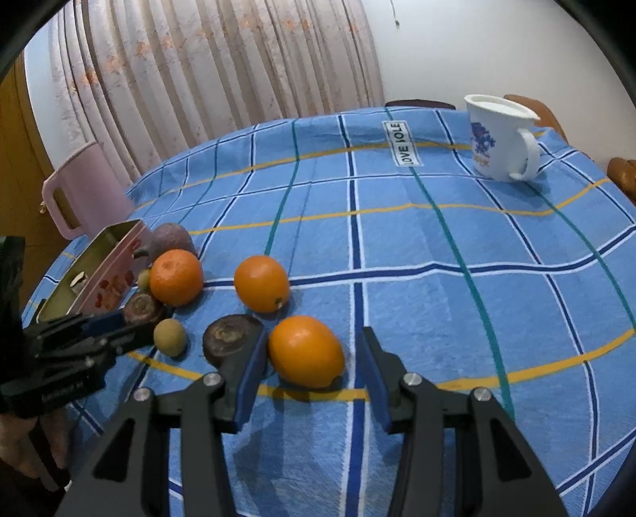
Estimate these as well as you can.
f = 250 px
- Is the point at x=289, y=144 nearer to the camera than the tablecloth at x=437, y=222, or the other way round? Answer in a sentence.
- Out of the tablecloth at x=437, y=222 and the point at x=289, y=144, closest to the camera is the tablecloth at x=437, y=222.
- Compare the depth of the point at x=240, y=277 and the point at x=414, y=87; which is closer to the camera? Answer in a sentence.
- Of the point at x=240, y=277 and the point at x=414, y=87, the camera is closer to the point at x=240, y=277.
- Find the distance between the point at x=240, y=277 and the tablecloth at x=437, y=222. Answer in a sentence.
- As the crow flies, the point at x=240, y=277 to the tablecloth at x=437, y=222 is 16.1 cm.
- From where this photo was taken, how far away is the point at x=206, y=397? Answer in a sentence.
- The camera depth at the point at x=206, y=397 is 6.4 cm.
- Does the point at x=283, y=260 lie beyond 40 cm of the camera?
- no
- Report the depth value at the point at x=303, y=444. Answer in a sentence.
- The z-distance from the camera to the point at x=303, y=444 is 9.5 cm.
